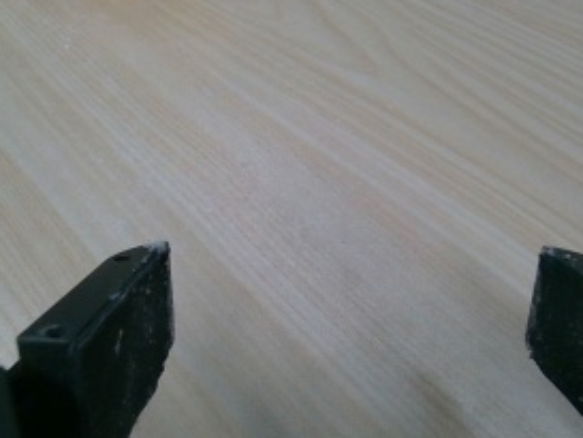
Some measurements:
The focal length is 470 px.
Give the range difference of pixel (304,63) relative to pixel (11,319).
about 6.5 centimeters

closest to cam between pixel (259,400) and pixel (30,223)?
pixel (259,400)

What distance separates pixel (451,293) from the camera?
about 13.8 centimeters

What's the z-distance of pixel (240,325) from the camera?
about 13.2 centimeters

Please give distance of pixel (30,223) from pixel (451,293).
about 13.4 centimeters

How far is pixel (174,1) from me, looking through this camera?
about 22.1 centimeters

